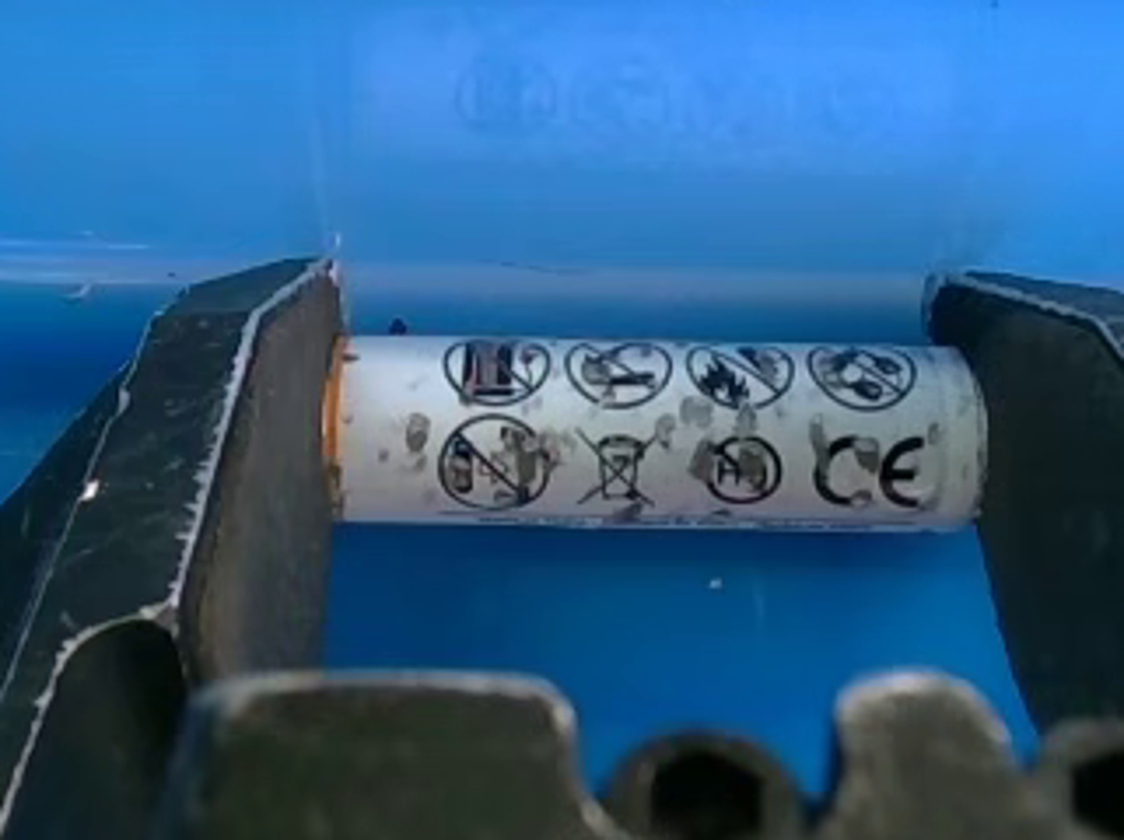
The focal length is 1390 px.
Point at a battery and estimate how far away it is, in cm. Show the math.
Position in the image: (663, 432)
Edge pixels: (334, 428), (982, 440)
Size in pixels = sqrt((982 - 334)^2 + (440 - 428)^2) = 648 px
Physical size: about 4.4 cm
Depth = focal length * physical size / size in pixels = 1390 * 4.4 / 648 = 9.4 cm
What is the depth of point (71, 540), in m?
0.064
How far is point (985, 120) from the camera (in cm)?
8.9
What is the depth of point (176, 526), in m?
0.064
